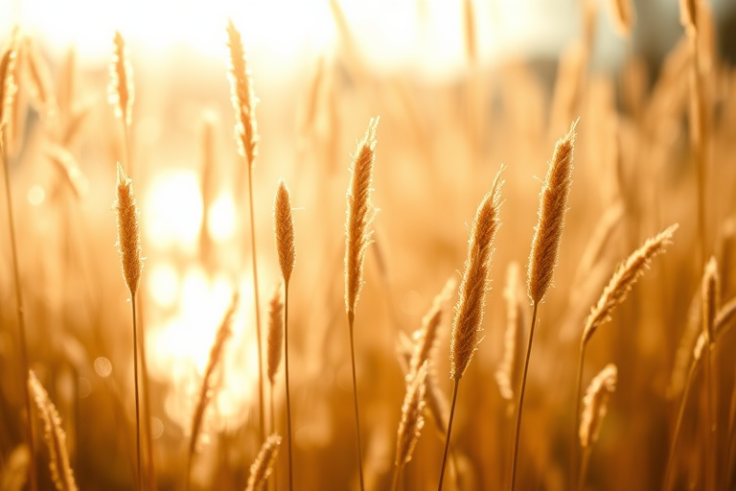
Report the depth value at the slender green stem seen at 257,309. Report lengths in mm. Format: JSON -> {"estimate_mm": 407}
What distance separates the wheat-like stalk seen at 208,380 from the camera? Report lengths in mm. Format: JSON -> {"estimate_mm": 398}
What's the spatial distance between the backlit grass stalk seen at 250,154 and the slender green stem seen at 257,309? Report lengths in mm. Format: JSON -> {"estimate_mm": 61}
